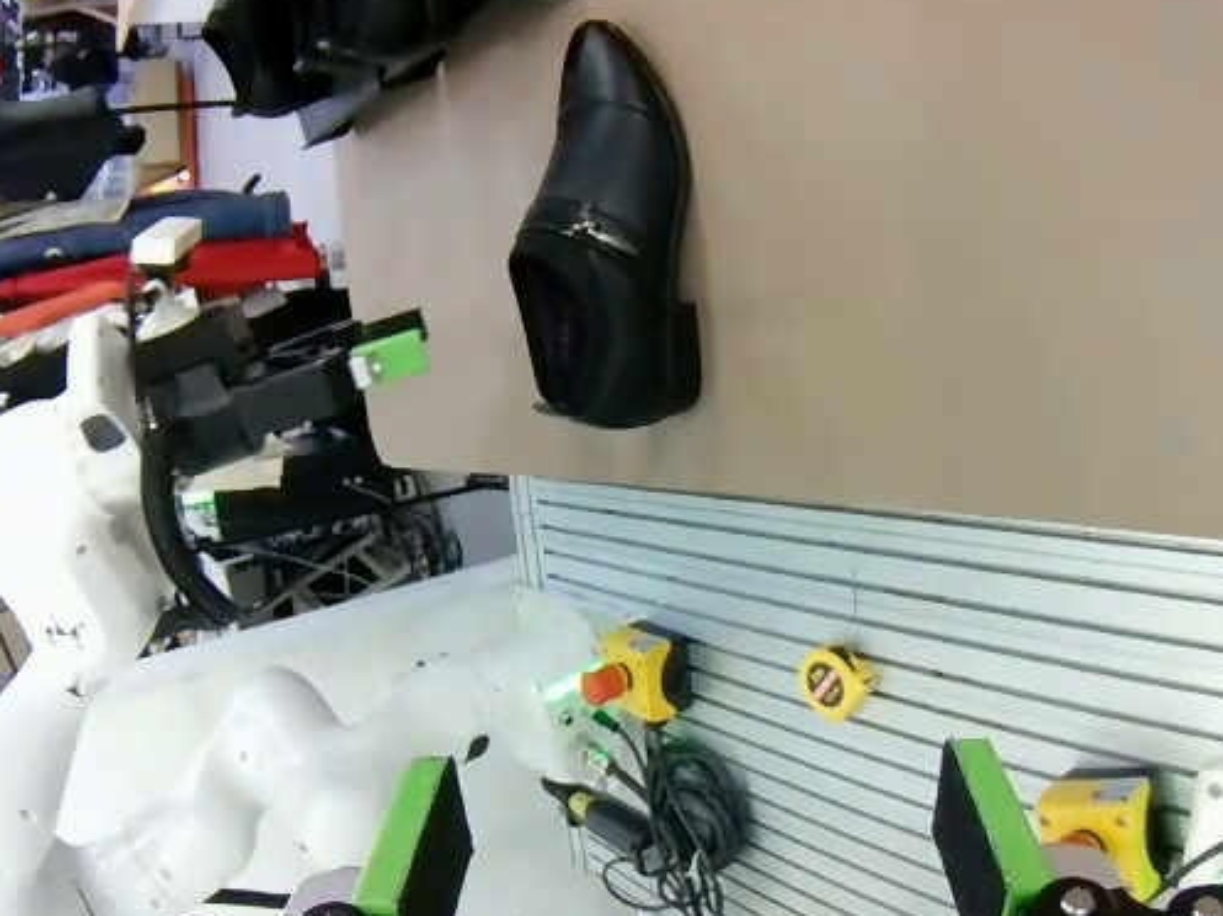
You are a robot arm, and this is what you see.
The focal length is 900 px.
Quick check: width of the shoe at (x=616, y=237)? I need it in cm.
It measures about 10.4cm.
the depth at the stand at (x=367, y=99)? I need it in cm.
The depth is 73.9cm.
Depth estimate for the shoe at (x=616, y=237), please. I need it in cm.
It's 51.7cm away.
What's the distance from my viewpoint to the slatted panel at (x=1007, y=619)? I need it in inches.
About 23.7in.
